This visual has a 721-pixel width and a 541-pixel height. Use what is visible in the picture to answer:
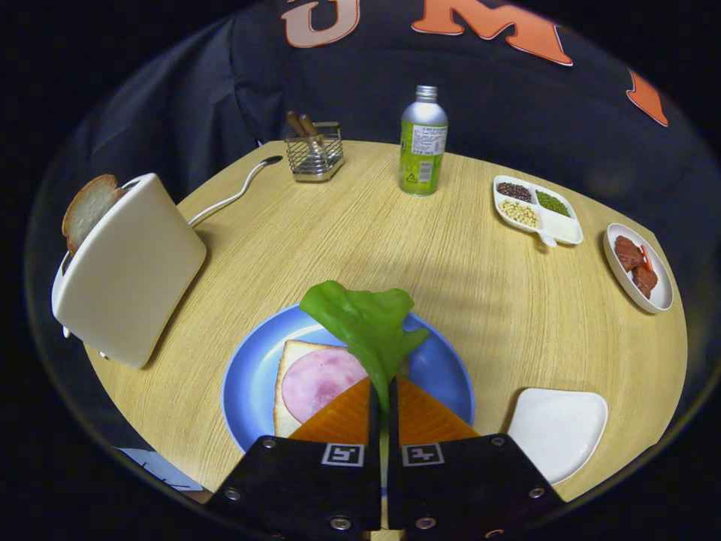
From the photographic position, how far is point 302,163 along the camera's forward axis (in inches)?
14.95

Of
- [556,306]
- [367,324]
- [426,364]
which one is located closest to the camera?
[367,324]

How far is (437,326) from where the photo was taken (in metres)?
0.224

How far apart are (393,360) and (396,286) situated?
0.409ft

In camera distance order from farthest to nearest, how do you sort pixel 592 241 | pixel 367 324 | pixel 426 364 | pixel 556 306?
1. pixel 592 241
2. pixel 556 306
3. pixel 426 364
4. pixel 367 324

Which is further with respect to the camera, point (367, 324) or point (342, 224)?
point (342, 224)

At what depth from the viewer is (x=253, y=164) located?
51.2 cm

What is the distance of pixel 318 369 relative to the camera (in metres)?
0.175

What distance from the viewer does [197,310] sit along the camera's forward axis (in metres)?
0.261

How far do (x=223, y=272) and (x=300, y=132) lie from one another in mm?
252

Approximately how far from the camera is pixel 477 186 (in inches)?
14.80

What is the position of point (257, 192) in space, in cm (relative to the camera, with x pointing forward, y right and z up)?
(41.7, -19.8, 16.8)

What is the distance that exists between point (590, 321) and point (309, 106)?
95.7cm

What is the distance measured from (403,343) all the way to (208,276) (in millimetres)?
283

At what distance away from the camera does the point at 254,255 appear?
0.313 meters

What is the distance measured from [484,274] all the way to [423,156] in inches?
7.82

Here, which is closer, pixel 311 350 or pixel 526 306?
pixel 311 350

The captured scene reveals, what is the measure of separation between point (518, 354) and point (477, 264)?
0.426 feet

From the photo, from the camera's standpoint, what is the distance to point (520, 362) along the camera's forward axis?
18.4cm

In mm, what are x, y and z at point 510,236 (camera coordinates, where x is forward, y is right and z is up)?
(292, 205, 57)

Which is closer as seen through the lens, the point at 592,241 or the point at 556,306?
the point at 556,306

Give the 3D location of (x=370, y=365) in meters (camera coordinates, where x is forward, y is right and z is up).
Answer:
(0.126, 0.005, -0.060)

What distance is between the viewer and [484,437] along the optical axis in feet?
0.198
